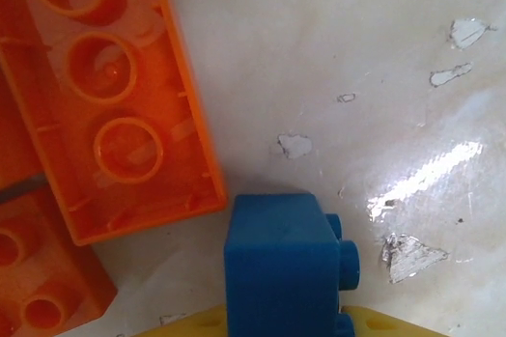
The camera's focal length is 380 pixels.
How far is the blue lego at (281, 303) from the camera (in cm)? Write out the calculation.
True span ~ 1.9 cm
Edges: (227, 303), (337, 303)
Span in the image = 337 - 227 = 110 px
Distance from the camera = focal length * true span / span in the image = 380 * 1.9 / 110 = 6.6 cm
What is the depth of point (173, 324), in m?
0.078
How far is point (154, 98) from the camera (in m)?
0.074
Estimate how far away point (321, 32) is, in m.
0.084
